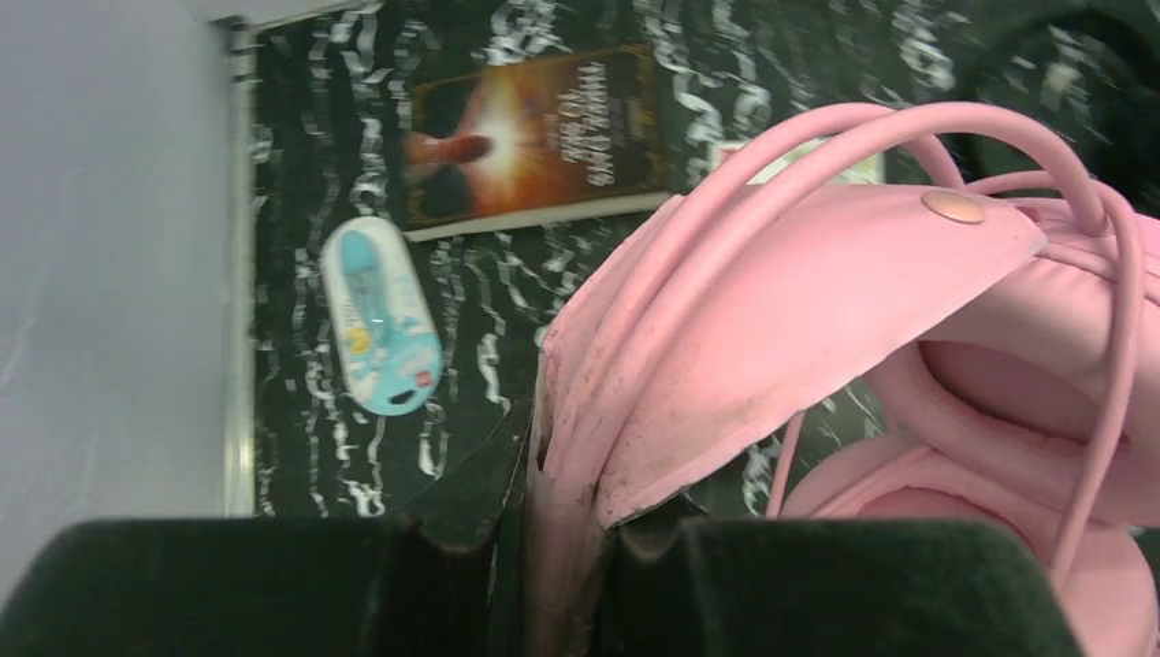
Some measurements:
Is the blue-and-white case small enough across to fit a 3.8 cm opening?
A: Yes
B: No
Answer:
B
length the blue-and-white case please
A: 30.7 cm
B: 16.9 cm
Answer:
B
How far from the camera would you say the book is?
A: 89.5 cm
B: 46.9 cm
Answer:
B
